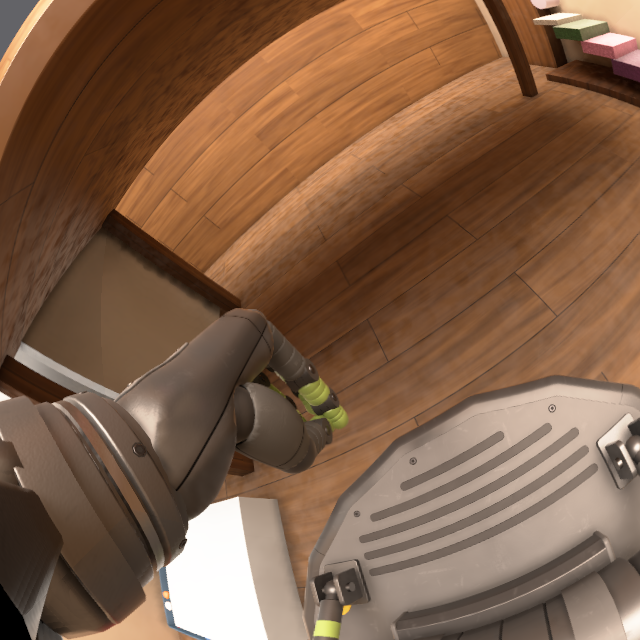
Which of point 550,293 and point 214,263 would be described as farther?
point 214,263

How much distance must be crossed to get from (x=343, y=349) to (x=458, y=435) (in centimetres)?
49.8

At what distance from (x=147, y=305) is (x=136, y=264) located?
19.4cm

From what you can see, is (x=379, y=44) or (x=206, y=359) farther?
(x=379, y=44)

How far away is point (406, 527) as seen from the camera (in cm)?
22.7

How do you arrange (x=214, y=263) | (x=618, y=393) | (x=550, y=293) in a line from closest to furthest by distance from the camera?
(x=618, y=393) → (x=550, y=293) → (x=214, y=263)

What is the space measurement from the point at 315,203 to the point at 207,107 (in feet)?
2.746

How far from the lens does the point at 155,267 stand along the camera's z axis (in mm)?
974

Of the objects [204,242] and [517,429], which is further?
[204,242]

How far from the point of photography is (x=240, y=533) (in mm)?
473

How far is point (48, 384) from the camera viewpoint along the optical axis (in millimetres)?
359

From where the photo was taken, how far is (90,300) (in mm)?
630

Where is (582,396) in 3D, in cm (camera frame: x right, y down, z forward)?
(26.0, 7.6, 18.1)

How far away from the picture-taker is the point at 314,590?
0.199m

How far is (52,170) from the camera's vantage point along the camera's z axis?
0.579ft

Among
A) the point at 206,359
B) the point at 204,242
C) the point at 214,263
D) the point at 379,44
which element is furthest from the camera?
the point at 214,263

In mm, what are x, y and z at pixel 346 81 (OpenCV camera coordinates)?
(149, -1343, 1163)

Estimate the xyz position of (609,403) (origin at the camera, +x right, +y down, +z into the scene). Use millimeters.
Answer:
(281, 81, 156)

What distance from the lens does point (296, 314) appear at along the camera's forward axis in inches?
36.97

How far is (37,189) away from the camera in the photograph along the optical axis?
168 mm

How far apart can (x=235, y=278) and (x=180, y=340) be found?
1.985 feet

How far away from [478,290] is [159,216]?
1.735 metres

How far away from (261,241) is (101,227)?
0.838m
